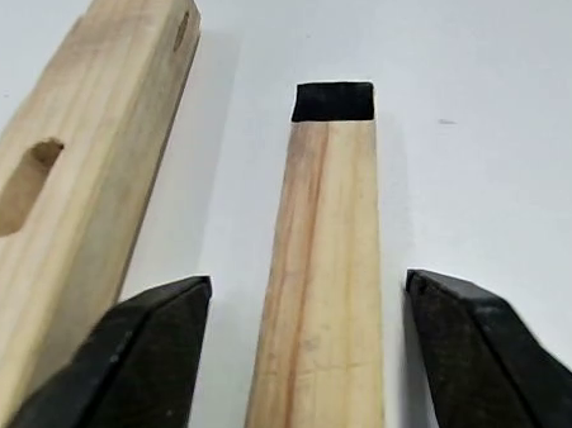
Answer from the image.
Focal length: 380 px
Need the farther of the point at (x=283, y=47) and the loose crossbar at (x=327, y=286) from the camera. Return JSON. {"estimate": "point at (x=283, y=47)"}
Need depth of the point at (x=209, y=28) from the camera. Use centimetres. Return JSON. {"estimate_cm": 18}
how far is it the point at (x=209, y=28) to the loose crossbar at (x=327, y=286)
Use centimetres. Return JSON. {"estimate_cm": 14}
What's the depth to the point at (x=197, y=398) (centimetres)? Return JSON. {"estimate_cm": 10}
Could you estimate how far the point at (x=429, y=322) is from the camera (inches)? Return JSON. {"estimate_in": 3}
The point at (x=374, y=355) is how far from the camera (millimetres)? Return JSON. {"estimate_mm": 78}
